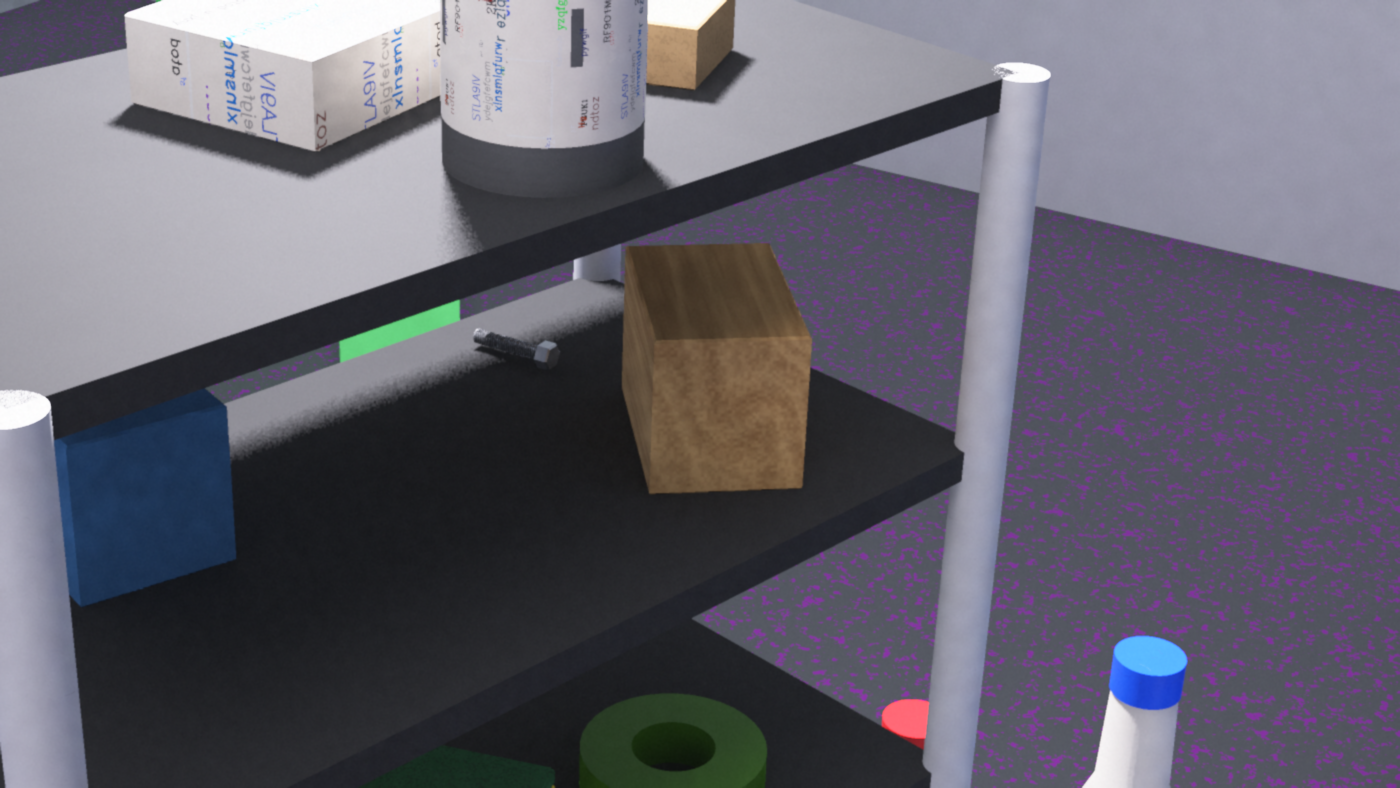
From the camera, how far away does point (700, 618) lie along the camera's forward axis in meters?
2.850

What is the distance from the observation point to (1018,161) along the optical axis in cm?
77.3

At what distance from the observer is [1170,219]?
401.7cm

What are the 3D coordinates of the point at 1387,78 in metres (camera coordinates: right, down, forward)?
(1.121, -0.515, 3.733)

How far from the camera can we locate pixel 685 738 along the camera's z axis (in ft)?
2.895

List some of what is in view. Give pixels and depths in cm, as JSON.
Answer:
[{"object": "bolt", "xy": [534, 352], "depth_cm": 87.2}]

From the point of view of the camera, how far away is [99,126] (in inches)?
27.14

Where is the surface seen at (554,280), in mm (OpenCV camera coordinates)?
(-239, -186, 3760)

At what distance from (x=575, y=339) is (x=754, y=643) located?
193.7 cm

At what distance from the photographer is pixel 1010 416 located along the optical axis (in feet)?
2.696

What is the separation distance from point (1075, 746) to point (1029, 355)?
1.050m

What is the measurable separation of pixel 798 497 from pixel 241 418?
0.672 ft

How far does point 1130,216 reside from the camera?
405.4 cm

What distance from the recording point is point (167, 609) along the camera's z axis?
71.2cm

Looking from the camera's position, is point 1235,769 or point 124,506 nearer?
point 124,506

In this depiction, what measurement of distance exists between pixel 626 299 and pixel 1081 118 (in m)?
3.300

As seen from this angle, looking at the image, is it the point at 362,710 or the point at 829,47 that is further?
the point at 829,47

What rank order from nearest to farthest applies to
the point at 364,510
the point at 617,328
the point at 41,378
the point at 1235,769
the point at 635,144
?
the point at 41,378 < the point at 635,144 < the point at 364,510 < the point at 617,328 < the point at 1235,769
